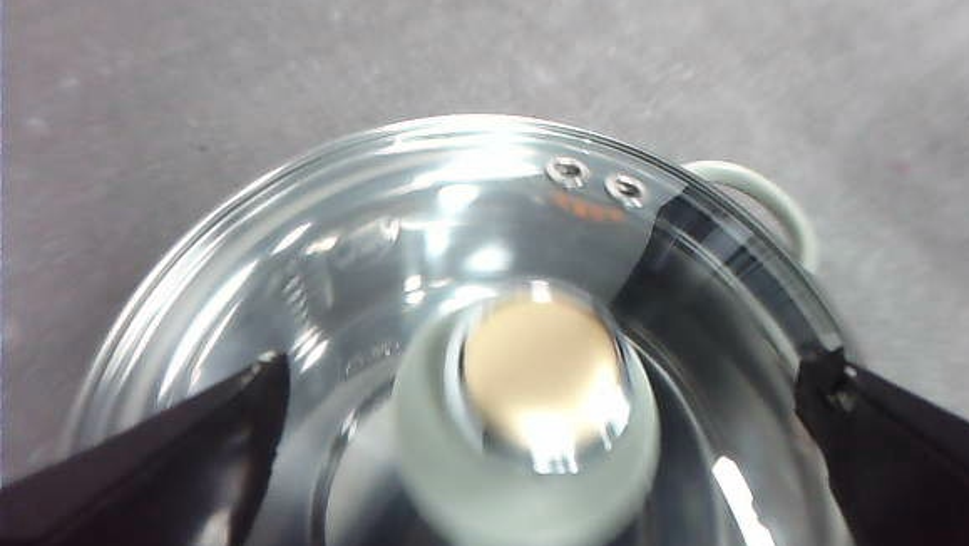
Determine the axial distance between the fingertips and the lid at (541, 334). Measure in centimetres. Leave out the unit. 5.5
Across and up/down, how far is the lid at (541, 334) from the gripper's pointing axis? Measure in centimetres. left by 0.2, down by 2.2
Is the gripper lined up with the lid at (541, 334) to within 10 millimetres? nope
